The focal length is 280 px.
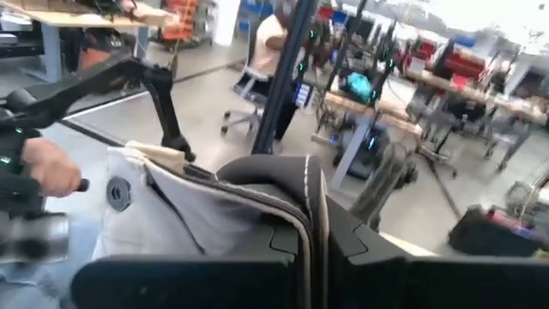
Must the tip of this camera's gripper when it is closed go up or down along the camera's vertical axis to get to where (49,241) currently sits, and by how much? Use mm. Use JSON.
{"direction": "down", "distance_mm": 213}

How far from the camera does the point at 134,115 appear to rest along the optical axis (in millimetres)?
2506

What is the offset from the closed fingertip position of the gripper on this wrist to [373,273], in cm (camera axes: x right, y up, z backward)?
(0.6, -0.1, 6.4)

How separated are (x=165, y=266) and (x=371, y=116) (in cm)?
223.0

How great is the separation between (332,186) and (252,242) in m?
2.378

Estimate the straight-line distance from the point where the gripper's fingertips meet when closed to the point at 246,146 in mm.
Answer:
2408

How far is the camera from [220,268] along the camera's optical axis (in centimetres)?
3.4

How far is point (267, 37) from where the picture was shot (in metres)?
1.897

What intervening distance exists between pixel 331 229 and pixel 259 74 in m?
2.077

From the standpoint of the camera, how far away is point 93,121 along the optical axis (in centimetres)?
226.0

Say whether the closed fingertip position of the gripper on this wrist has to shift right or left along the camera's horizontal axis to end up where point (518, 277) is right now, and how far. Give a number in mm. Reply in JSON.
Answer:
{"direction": "right", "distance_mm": 20}

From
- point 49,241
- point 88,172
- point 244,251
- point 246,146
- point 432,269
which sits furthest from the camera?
point 246,146

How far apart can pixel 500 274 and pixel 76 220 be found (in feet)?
3.379

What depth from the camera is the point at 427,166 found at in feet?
10.657

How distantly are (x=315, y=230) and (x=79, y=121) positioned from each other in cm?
265.8

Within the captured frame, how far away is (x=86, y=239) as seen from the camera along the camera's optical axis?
796 mm

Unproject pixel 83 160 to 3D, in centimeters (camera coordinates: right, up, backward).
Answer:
(-129.9, -3.8, -188.1)

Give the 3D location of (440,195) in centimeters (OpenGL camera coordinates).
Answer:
(168.6, -41.1, -277.6)

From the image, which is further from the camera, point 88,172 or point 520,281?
point 88,172

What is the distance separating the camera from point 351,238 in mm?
64

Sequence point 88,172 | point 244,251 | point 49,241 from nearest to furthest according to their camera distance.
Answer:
point 244,251 < point 49,241 < point 88,172

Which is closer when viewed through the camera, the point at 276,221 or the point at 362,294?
the point at 362,294

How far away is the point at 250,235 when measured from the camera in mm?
65

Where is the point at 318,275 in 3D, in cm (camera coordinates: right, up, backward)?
(1.3, -3.4, -7.6)

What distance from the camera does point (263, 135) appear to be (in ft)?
2.464

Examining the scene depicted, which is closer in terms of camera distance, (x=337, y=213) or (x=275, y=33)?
(x=337, y=213)

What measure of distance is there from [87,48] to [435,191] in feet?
11.510
